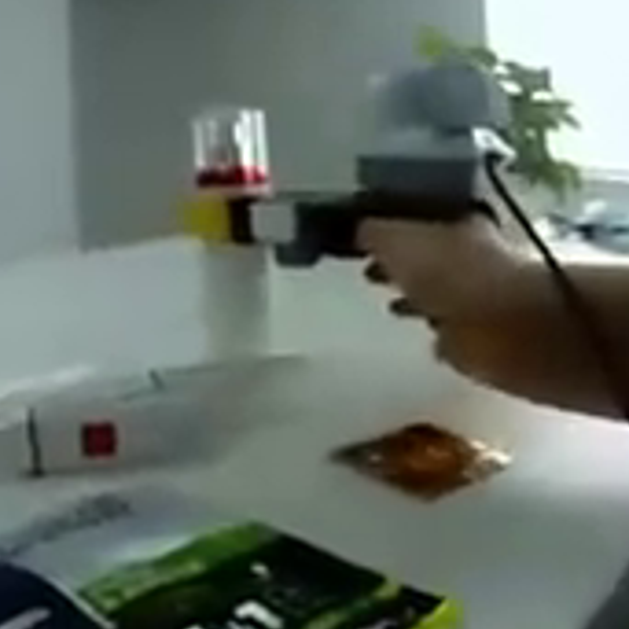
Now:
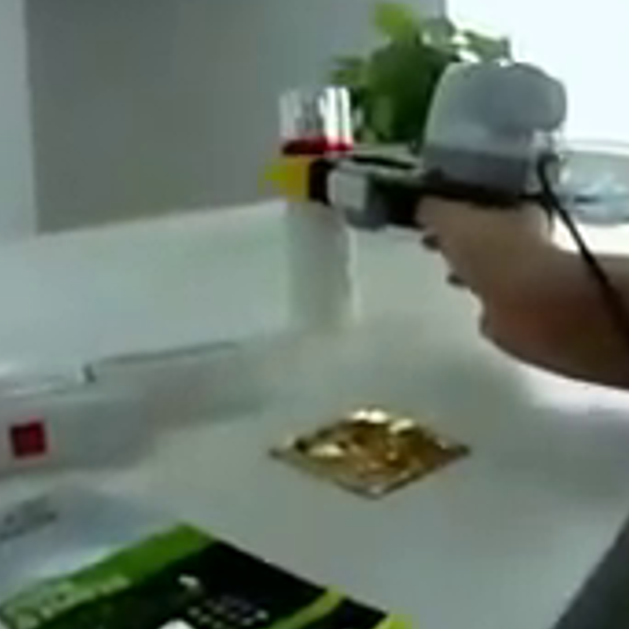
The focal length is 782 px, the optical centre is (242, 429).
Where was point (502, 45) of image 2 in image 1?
[541, 76]
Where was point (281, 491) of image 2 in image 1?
[341, 491]
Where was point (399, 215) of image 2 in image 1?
moved
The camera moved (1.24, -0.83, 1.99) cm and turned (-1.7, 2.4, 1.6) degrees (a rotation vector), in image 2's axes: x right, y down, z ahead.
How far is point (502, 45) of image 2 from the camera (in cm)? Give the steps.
In image 1: (541, 76)
Lens distortion: too large to triangulate
Depth by eye ≈ 110.4 cm
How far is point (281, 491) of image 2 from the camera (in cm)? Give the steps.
In image 1: (341, 491)
Lens distortion: small
Corrected for the turn = (341, 491) rotated by (1.7, -2.4, -1.6) degrees = (309, 465)
Disparity in x = 309 − 281 = 28 px
Pixels from centre = 309 − 242 = 67 px
Depth = (focal length × move right − pixels from centre × move ahead) / disparity = (782 × 1.24 − 67 × 1.99) / 28 = (969.68 − 133.33) / 28 = 836.35 / 28 = 29.9 cm
